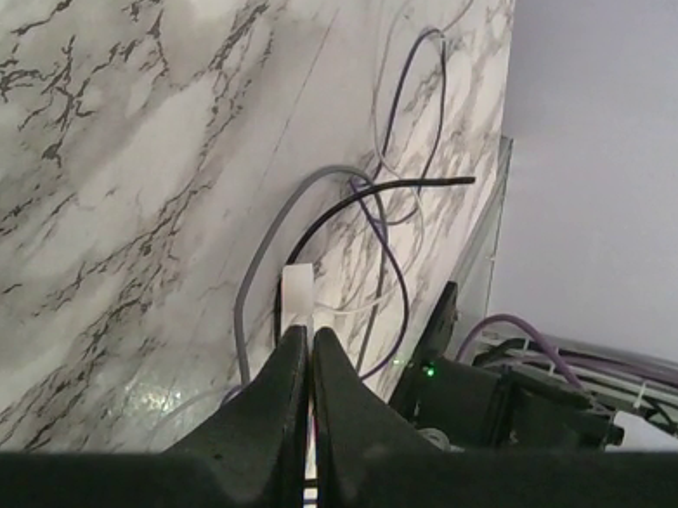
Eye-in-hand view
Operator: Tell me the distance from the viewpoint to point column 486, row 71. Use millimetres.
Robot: 509 millimetres
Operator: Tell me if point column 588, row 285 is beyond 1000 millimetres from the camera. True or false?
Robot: false
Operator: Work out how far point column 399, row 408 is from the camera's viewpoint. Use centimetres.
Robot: 51.0 centimetres
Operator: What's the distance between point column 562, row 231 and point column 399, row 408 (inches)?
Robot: 14.0 inches
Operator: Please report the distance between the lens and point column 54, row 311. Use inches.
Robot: 6.0 inches
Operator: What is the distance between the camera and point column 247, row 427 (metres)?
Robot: 0.088 metres
